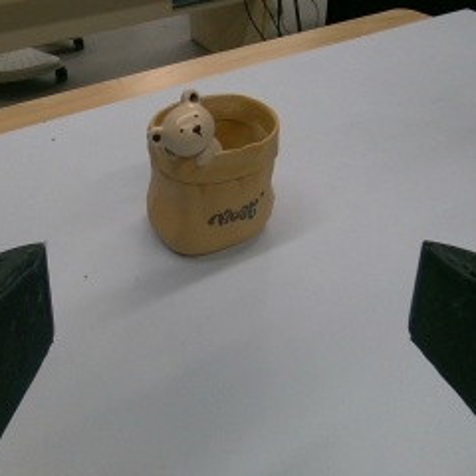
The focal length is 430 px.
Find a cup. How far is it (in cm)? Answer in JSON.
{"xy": [213, 175], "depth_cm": 23.8}
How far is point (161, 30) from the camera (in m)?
2.231
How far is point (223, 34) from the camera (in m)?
1.886
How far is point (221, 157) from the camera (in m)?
0.233
